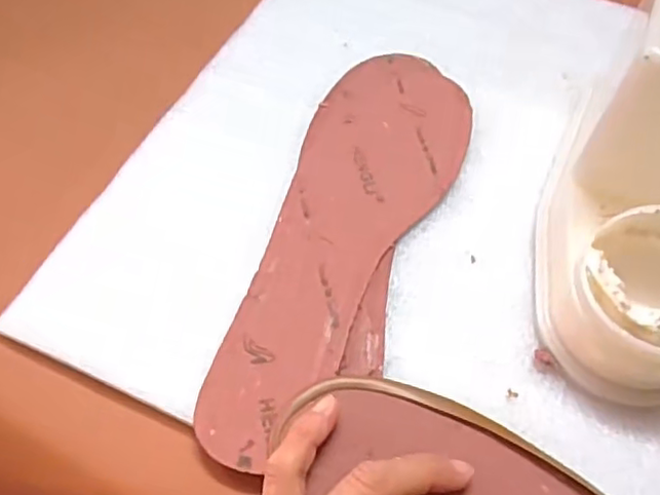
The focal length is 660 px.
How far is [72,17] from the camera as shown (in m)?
0.488

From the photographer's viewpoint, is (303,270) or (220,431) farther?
(303,270)

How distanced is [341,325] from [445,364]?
51 mm

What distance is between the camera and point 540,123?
38.8 centimetres

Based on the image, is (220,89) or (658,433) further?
(220,89)

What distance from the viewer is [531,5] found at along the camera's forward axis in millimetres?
437

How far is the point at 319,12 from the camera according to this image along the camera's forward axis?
426mm

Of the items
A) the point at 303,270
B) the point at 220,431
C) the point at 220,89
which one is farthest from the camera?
the point at 220,89

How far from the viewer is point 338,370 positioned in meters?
0.293

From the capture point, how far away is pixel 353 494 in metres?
0.238

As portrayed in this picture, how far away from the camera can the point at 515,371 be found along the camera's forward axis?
30.2 centimetres

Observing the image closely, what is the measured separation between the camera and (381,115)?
37.9 cm

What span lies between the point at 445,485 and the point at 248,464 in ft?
0.260

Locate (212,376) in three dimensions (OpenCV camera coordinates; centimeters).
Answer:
(-5.1, 5.6, 28.8)

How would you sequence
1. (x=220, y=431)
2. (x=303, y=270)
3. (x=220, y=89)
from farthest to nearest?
(x=220, y=89), (x=303, y=270), (x=220, y=431)

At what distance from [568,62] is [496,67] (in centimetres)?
4.5

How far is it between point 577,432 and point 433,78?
220mm

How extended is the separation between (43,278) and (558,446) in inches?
9.77

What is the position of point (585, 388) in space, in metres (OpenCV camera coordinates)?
(0.116, 0.064, 0.299)

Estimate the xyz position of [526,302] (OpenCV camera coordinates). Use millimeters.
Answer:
(95, 27, 320)

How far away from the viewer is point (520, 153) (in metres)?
0.374

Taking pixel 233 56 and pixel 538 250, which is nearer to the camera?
pixel 538 250
